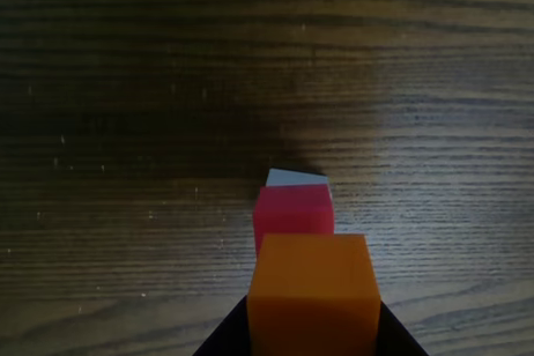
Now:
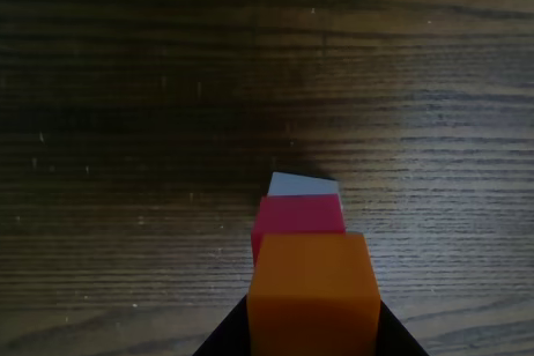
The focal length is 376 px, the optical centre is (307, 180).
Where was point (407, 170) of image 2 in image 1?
[389, 166]
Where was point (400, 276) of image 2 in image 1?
[386, 263]
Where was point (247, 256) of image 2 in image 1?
[247, 246]
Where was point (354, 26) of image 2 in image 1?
[339, 39]
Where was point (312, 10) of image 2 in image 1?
[303, 27]
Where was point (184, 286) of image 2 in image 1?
[189, 275]
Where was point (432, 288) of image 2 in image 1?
[415, 274]
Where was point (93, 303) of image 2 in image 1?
[104, 293]
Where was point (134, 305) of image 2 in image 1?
[143, 295]
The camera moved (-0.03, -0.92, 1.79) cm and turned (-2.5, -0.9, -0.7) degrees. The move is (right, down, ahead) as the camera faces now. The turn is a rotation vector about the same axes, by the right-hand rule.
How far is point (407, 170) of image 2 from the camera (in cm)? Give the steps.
Match in image 1: (389, 166)
Lens distortion: small
With the camera's turn undone = (389, 166) rotated by (2.5, 0.9, 0.7) degrees = (396, 151)
Parallax in y = 151 - 170 = -19 px
Pixels from centre = 151 - 180 = -29 px
Depth = (focal length · move down - pixels from centre · move ahead) / parallax = (376 · (-0.92) - (-29) · 1.79) / (-19) = (-345.92 - (-51.91)) / (-19) = -294.01 / (-19) = 15.5 cm
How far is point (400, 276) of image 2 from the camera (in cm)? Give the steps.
Match in image 1: (386, 263)
Lens distortion: small
With the camera's turn undone = (386, 263) rotated by (2.5, 0.9, 0.7) degrees = (391, 247)
Parallax in y = 247 - 276 = -29 px
Pixels from centre = 247 - 180 = 67 px
Depth = (focal length · move down - pixels from centre · move ahead) / parallax = (376 · (-0.92) - 67 · 1.79) / (-29) = (-345.92 - 119.93) / (-29) = -465.85 / (-29) = 16.1 cm
